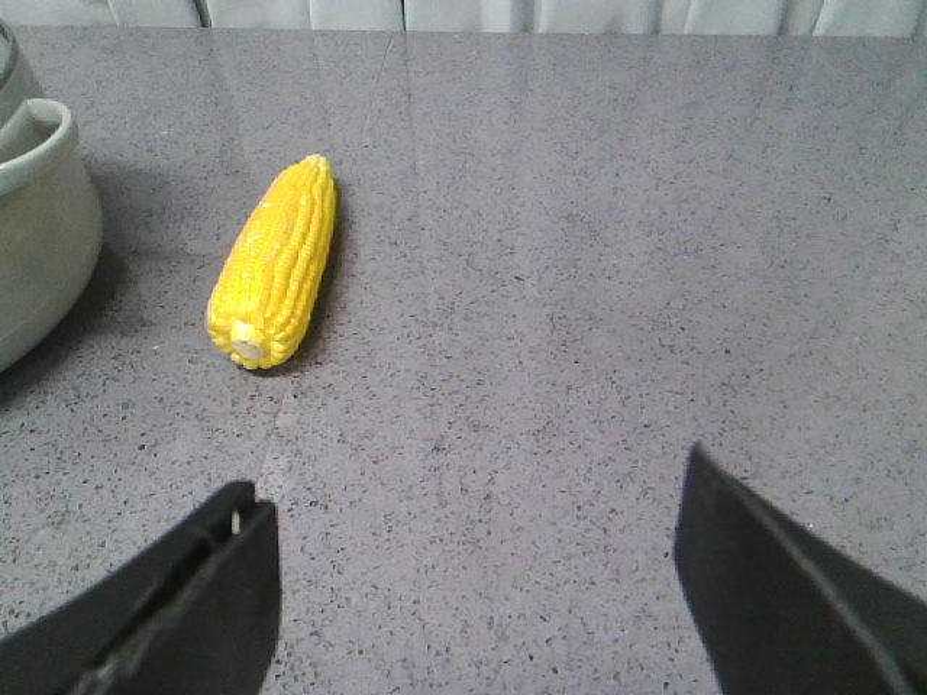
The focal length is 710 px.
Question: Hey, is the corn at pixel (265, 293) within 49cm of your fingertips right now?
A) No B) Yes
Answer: B

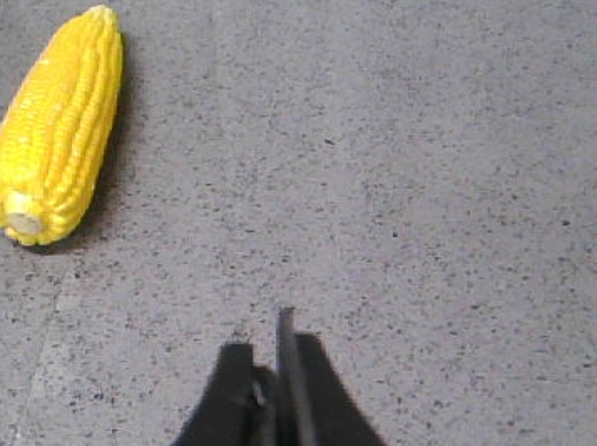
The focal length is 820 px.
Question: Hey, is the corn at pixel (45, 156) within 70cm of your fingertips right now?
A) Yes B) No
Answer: A

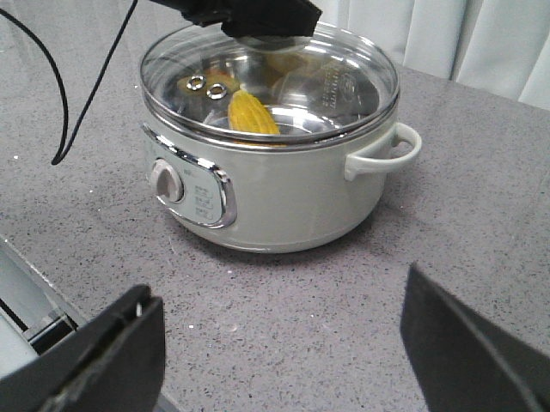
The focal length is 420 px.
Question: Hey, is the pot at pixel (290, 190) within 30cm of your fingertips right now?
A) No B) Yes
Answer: B

